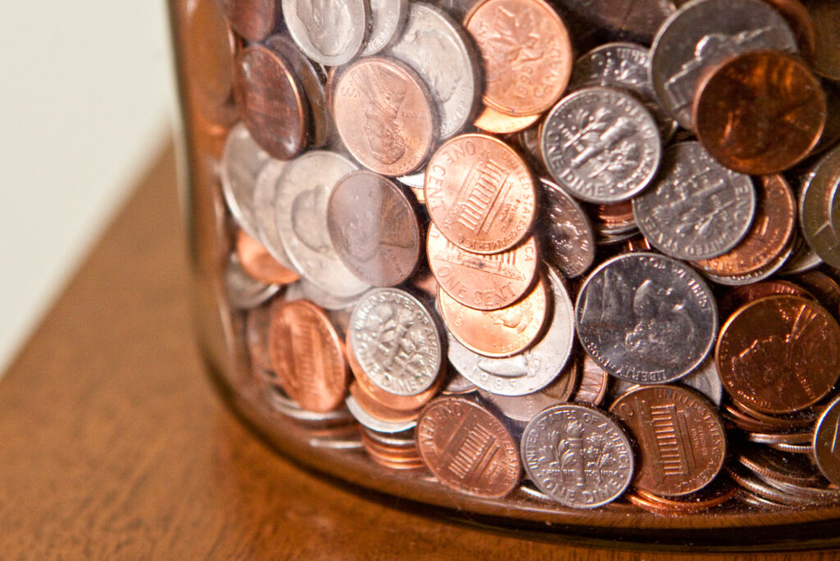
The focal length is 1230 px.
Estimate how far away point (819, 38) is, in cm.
17.4
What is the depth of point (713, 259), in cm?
18.3
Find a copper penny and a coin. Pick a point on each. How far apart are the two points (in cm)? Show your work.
Copper penny: pixel (760, 111), depth ~ 17.5 cm
Coin: pixel (645, 318), depth ~ 18.8 cm
Gap in the image plane ~ 3.3 cm
Depth gap = 18.8 - 17.5 = 1.3 cm
Distance = sqrt(gap in the image plane**2 + depth gap**2) = sqrt(3.3**2 + 1.3**2) = 3.5 cm
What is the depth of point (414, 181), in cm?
19.4
